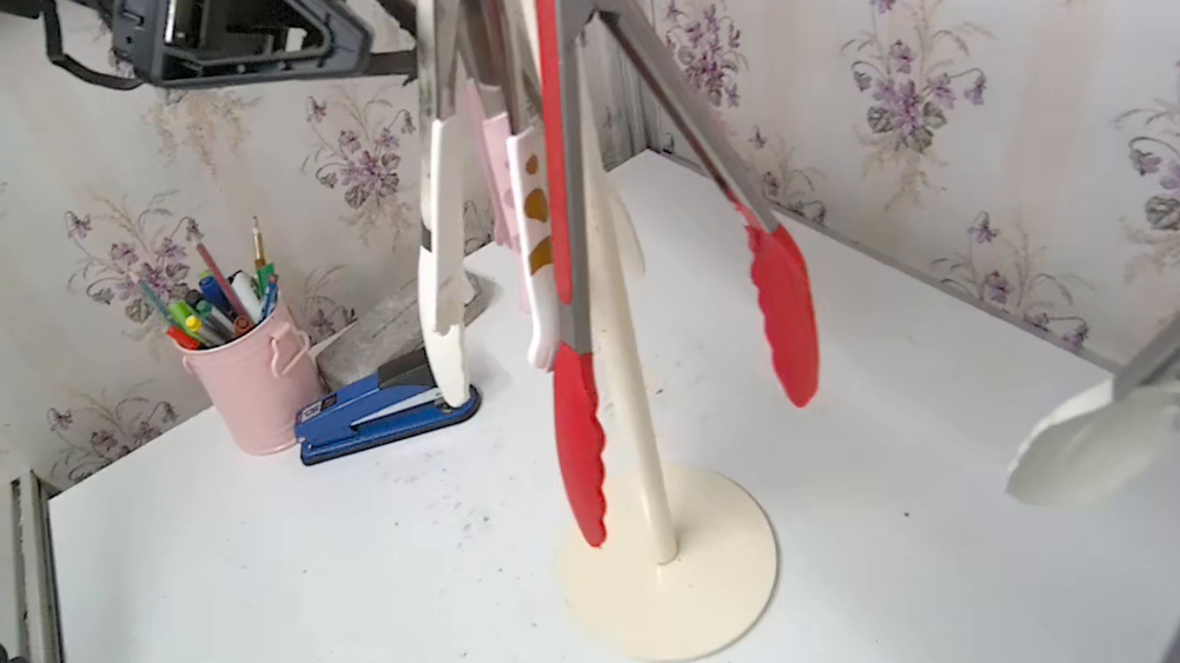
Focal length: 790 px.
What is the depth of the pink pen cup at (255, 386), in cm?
63.3
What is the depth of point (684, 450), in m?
0.58
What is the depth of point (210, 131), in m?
0.72
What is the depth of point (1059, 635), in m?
0.43
